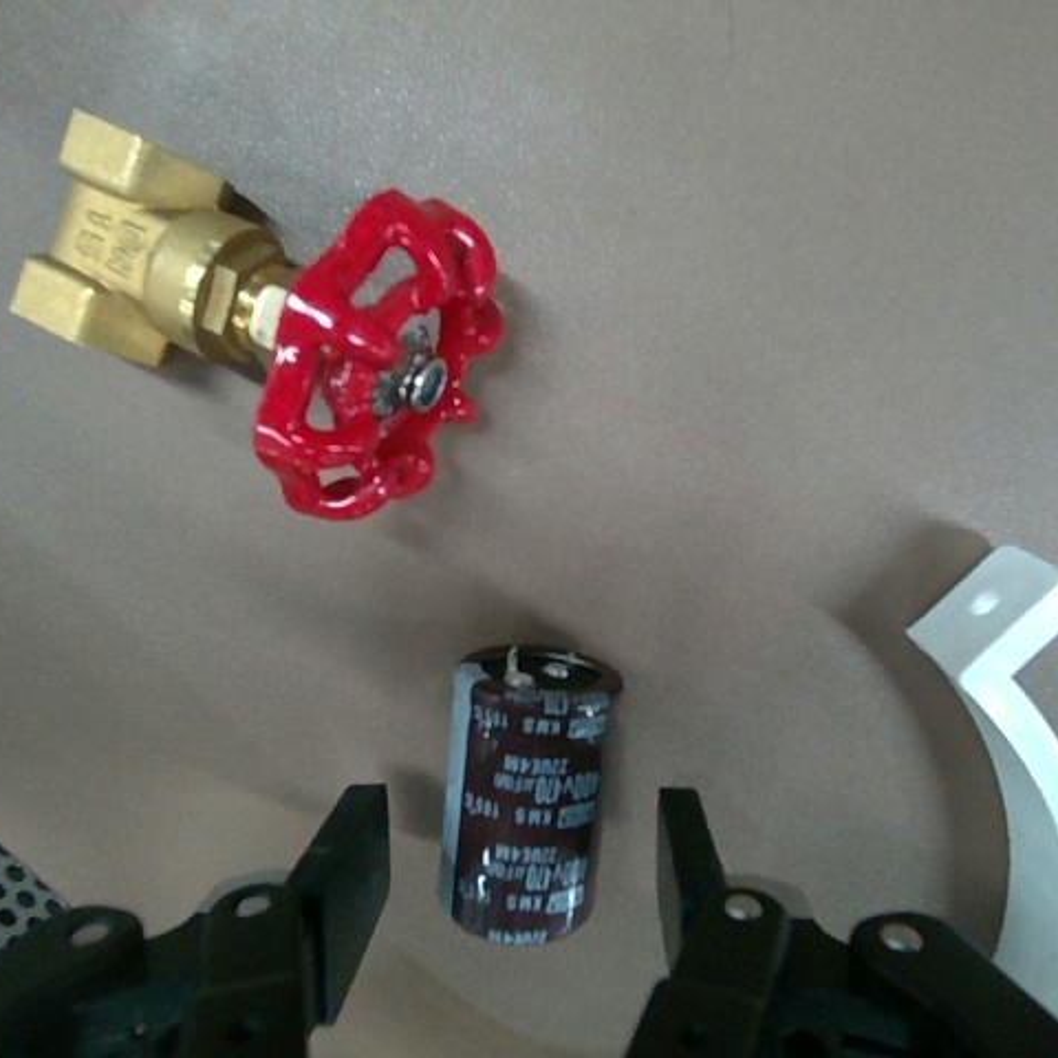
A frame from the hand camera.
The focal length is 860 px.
<question>Would the red valve at x=342, y=353 have to move rightward in the image to sit directly above or below the dark electrolytic capacitor at x=530, y=704?</question>
<answer>Yes</answer>
<question>If the arms must not cross, with one working from the image's left and the other from its right, which object goes to the right arm, the dark electrolytic capacitor at x=530, y=704 or the red valve at x=342, y=353?</question>
<answer>The dark electrolytic capacitor</answer>
<question>Would shoving the white bracket at x=1015, y=605 rightward bring it closer to the middle of the picture?</question>
<answer>No</answer>
